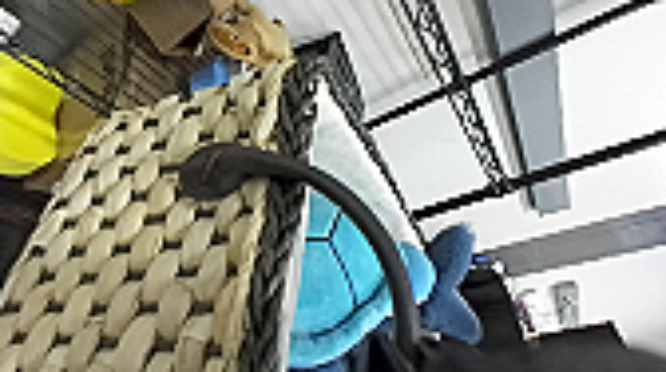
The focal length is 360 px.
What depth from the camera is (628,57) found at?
29.45 inches

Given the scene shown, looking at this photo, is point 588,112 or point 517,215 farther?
point 517,215

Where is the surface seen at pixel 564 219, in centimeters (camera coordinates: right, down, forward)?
(85.0, 8.6, 127.2)

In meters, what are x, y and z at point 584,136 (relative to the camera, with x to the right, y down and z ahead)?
(0.680, -0.158, 0.937)

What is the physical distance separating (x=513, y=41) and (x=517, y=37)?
11 millimetres

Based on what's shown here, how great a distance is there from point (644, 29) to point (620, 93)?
0.166 metres

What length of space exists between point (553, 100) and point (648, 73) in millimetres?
198

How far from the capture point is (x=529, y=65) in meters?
0.739

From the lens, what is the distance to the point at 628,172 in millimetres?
1064

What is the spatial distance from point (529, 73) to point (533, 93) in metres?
0.060

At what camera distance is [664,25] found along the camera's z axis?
690mm

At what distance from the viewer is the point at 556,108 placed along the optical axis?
840mm

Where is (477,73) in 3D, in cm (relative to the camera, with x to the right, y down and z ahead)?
(30.9, -25.4, 73.2)

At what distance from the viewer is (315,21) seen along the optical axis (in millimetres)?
713

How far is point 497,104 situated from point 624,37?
25.7 centimetres

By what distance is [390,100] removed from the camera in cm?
88.2

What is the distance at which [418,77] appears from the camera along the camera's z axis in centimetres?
82.2

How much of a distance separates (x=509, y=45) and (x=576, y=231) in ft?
3.130

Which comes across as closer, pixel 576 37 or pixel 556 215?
pixel 576 37

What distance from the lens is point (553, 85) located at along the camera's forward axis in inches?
30.89
